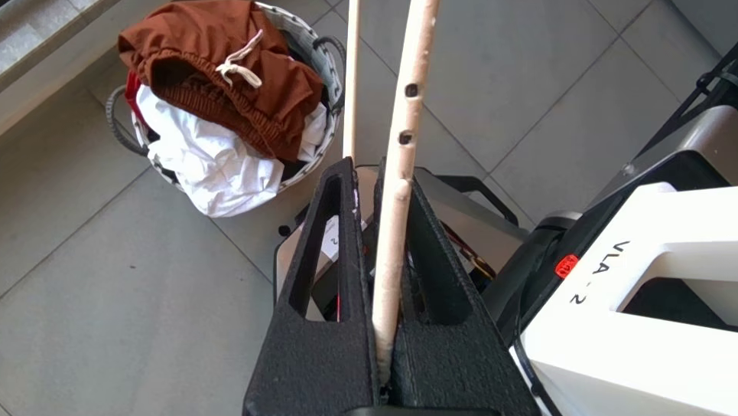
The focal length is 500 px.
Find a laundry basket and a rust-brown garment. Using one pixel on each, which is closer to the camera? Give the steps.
Laundry basket: at (305, 41), depth ~ 93.6 cm
Rust-brown garment: at (172, 47), depth ~ 73.8 cm
Compare the depths: 73.8 < 93.6
Answer: rust-brown garment
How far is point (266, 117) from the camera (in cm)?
81.8
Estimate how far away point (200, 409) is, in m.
1.164
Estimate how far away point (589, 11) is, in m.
1.427
